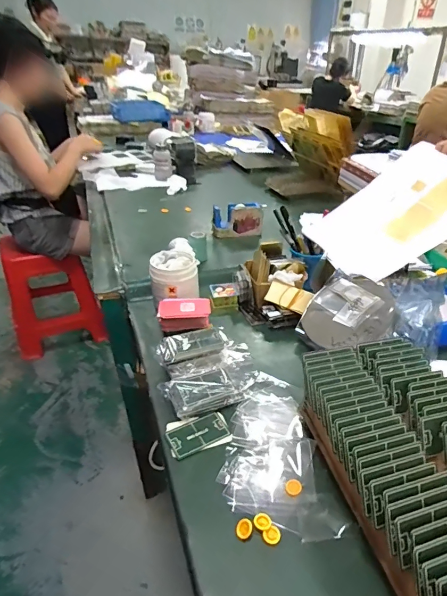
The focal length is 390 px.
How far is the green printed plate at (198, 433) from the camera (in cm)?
56.8
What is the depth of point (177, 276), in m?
0.774
